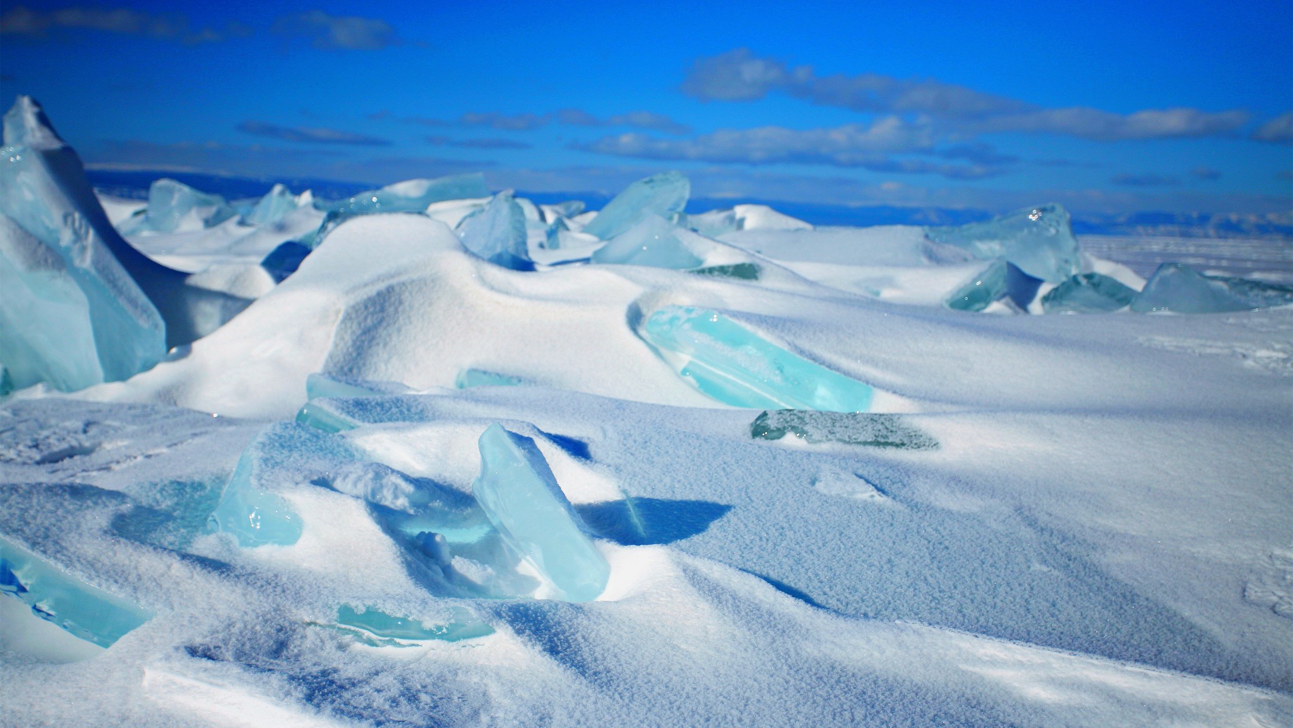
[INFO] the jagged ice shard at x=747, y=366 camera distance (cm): 276.7
